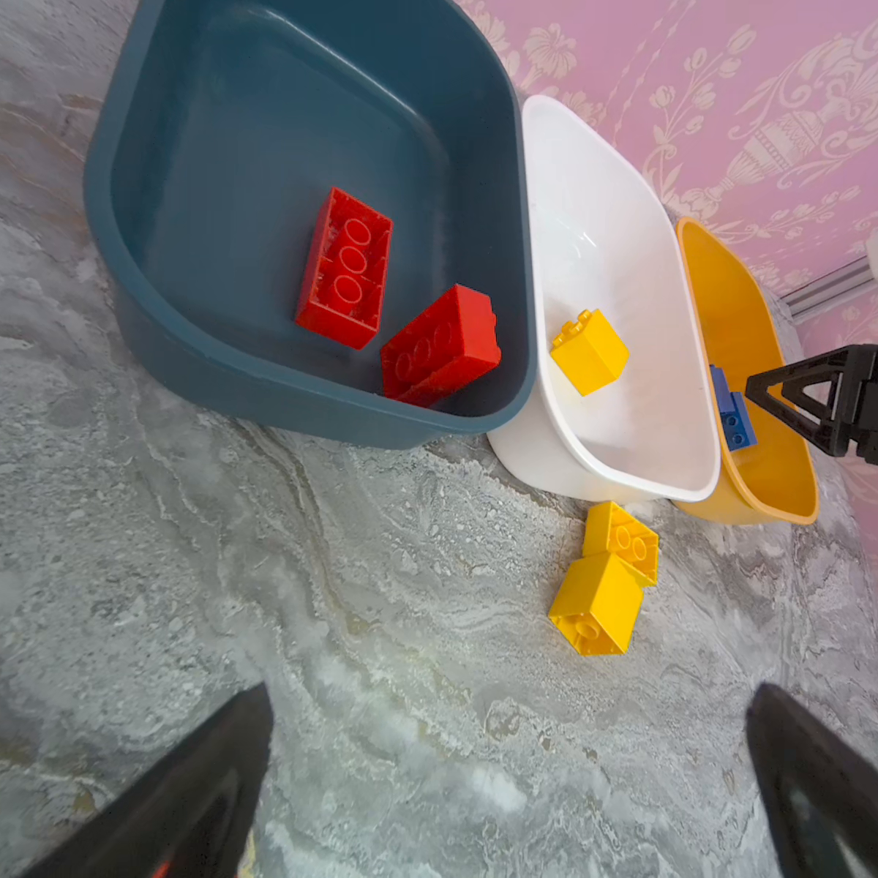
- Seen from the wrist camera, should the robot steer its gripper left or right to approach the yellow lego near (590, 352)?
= right
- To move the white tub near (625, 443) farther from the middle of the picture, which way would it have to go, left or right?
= right
